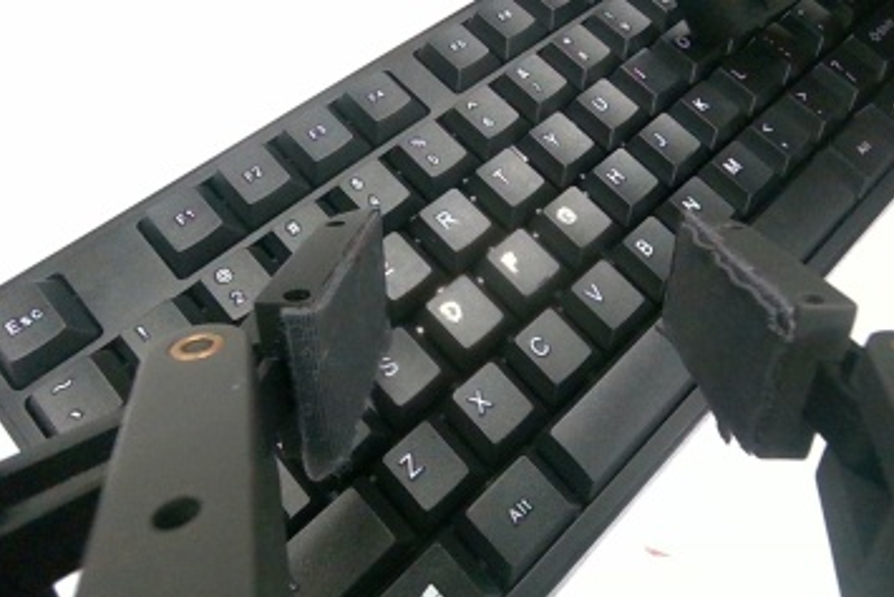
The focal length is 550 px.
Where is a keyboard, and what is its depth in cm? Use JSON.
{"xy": [870, 66], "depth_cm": 16.9}
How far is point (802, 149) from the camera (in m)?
0.153
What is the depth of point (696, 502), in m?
0.131
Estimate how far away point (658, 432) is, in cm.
12.2
